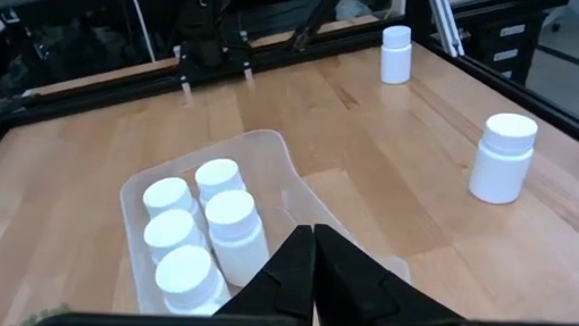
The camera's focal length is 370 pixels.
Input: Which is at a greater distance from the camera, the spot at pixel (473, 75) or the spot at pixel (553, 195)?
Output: the spot at pixel (473, 75)
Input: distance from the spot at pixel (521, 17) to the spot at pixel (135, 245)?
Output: approx. 29.5 in
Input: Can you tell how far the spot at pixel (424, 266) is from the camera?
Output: approx. 11.4 in
